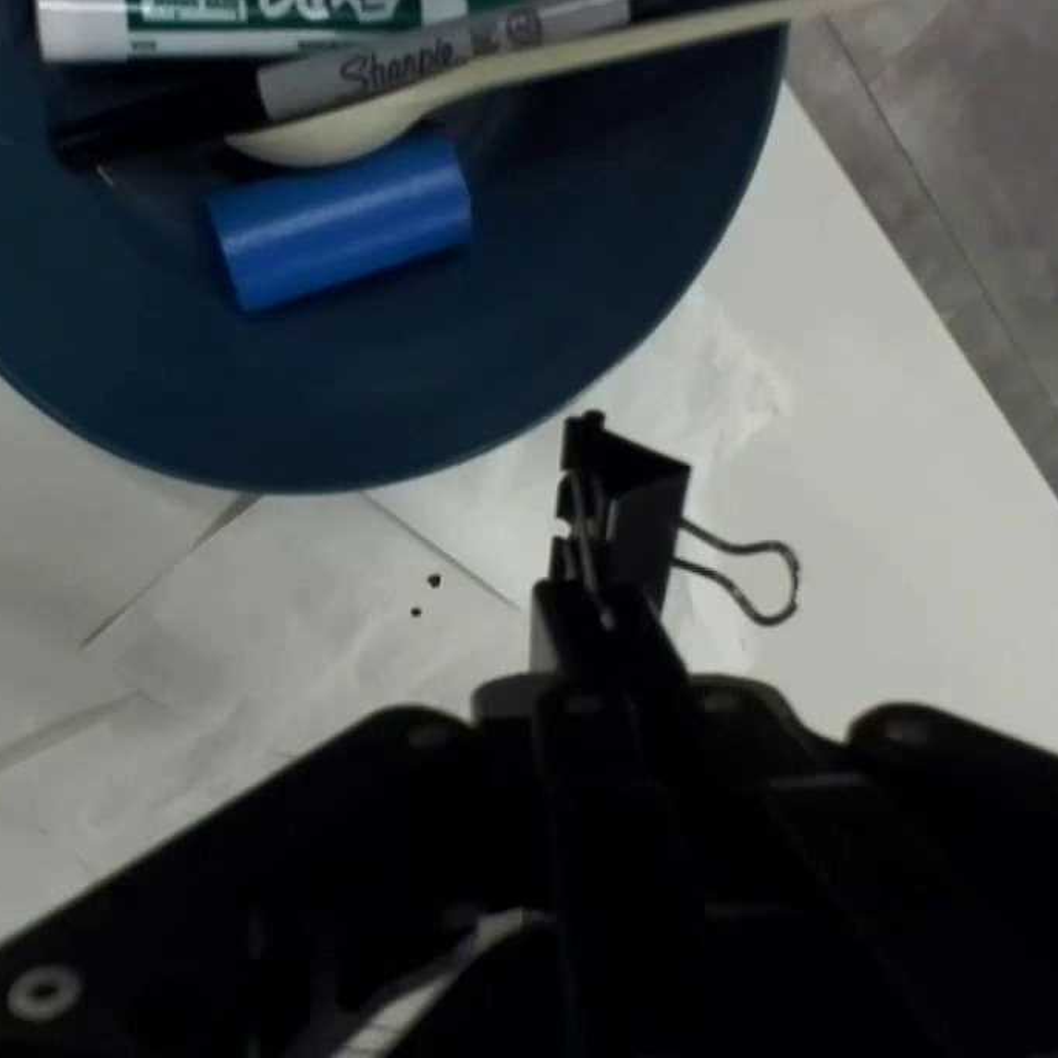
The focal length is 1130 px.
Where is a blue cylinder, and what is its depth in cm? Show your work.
Location: (340, 227)
Opposite edges: (221, 257), (467, 179)
Size in pixels = sqrt((467 - 221)**2 + (257 - 179)**2) = 258 px
Physical size ~ 6.1 cm
Distance from the camera = focal length * physical size / size in pixels = 1130 * 6.1 / 258 = 26.7 cm
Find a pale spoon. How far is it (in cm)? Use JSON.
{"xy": [330, 136], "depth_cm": 25.2}
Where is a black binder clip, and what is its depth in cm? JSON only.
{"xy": [651, 511], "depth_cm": 16.3}
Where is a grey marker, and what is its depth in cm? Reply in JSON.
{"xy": [477, 39], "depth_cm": 24.2}
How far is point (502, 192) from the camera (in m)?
0.294
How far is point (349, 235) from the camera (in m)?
0.272
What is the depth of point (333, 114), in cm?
24.5
